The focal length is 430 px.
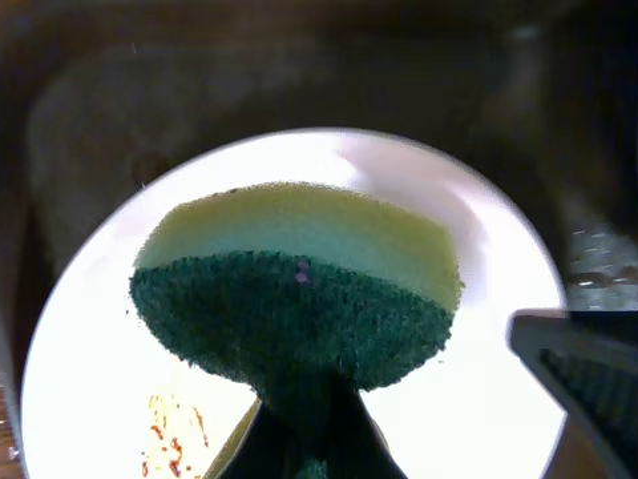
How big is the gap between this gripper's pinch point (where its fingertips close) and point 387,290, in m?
0.039

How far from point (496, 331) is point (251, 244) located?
0.136m

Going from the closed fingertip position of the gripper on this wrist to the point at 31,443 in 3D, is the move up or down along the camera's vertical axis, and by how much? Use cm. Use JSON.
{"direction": "down", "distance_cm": 3.0}

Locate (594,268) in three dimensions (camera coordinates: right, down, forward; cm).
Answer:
(11.8, 1.2, 18.4)

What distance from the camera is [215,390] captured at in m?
0.160

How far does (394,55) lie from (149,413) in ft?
0.511

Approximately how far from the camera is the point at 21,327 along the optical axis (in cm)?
14.6

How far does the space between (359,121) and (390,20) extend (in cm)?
3.5

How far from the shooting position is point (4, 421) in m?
0.151

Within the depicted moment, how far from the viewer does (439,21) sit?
15.2cm

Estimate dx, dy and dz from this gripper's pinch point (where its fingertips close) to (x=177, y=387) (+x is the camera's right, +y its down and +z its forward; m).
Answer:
(-0.050, 0.020, 0.062)

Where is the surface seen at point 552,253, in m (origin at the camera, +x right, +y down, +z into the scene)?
(0.097, 0.006, 0.179)

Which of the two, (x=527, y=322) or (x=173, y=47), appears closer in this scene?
(x=173, y=47)

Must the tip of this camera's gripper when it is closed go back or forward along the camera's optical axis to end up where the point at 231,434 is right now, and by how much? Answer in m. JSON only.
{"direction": "forward", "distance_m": 0.071}

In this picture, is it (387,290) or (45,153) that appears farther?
(45,153)

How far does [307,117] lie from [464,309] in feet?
0.311

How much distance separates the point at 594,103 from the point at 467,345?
0.108m

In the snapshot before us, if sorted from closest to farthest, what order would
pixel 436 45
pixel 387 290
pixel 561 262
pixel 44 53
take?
pixel 387 290 → pixel 44 53 → pixel 436 45 → pixel 561 262

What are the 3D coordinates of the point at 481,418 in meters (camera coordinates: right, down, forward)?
(0.068, 0.074, 0.178)

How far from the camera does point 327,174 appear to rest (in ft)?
0.473

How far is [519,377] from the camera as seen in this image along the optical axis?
0.172 m

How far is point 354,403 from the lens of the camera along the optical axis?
0.248 ft

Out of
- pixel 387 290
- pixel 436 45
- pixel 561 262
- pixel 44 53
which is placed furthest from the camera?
pixel 561 262

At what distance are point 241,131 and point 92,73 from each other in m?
0.049

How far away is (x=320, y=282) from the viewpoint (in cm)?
6.9

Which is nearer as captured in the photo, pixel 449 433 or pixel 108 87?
pixel 108 87

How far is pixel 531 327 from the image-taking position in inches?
6.34
